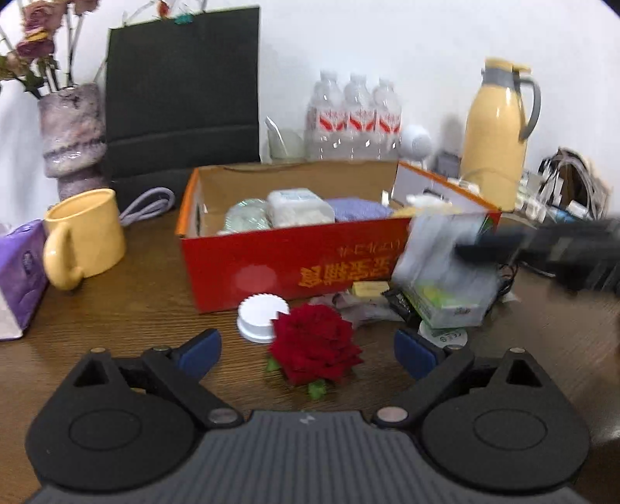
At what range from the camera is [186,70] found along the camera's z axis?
0.337 meters

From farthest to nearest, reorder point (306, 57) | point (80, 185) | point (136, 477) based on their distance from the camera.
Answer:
point (306, 57) > point (80, 185) > point (136, 477)

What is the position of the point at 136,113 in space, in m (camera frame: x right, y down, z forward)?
(-0.264, -0.223, 0.345)

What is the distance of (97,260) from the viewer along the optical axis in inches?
10.13

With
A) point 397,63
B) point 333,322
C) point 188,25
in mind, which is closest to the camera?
point 333,322

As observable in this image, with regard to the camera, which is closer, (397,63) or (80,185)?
(80,185)

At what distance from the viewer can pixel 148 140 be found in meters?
0.371

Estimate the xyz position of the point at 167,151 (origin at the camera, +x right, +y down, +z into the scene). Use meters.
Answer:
(-0.220, -0.168, 0.390)

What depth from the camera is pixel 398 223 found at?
23.2cm

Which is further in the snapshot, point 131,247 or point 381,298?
point 131,247

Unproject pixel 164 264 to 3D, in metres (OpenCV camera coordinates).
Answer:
(-0.156, 0.006, 0.286)

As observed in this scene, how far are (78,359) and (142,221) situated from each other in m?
0.261

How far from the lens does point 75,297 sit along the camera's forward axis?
0.226 m

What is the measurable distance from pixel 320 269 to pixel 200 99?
1.082 feet

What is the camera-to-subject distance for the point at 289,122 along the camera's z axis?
1.727 feet

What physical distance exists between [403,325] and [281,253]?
0.368 ft

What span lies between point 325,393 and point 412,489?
0.138m

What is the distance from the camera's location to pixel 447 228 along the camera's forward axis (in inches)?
5.75

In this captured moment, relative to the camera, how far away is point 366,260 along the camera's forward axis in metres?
0.244

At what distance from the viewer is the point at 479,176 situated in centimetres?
48.0

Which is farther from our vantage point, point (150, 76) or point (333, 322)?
point (150, 76)

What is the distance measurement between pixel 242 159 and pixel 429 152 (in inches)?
15.64

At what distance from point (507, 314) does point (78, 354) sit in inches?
15.05
